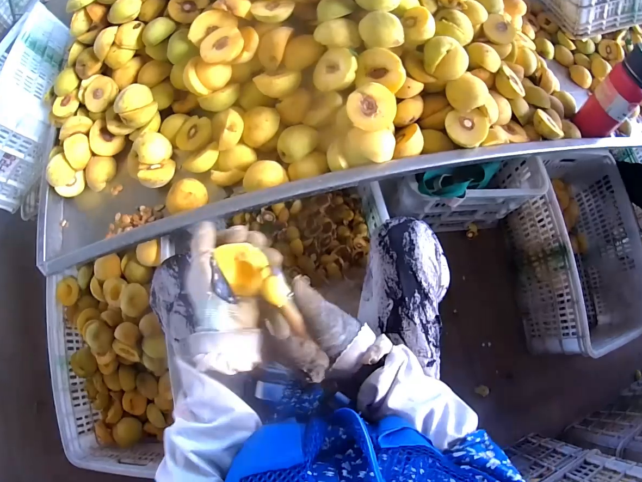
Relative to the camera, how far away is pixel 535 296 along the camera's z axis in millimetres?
791

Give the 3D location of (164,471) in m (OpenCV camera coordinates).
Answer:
(-0.167, 0.239, 0.261)

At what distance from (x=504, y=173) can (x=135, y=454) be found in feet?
3.822

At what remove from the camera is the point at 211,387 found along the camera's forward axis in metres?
0.282

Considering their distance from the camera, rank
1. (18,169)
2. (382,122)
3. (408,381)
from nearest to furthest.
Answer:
(408,381) < (382,122) < (18,169)

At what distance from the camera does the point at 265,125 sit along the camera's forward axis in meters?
0.464

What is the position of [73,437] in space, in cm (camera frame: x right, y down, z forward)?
(-57.1, 43.3, 50.6)

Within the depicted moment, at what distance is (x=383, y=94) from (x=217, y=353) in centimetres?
36.3

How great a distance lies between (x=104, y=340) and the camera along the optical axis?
0.544 m

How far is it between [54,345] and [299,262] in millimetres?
604

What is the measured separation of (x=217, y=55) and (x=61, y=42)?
0.698m

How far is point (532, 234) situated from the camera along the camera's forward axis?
750mm

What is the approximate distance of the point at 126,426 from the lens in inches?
23.50

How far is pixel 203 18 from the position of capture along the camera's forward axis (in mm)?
402

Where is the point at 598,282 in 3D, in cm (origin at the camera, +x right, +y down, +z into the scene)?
(88.8, 10.5, 78.7)

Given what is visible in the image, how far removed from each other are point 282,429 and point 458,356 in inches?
26.60

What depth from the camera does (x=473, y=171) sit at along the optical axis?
0.612 meters

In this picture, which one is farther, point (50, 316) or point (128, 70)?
point (50, 316)

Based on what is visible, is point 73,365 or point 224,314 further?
point 73,365

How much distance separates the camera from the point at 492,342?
2.576 feet

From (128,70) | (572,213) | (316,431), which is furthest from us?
(572,213)

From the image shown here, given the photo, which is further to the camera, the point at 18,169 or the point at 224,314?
the point at 18,169

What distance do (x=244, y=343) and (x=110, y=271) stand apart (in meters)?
0.449
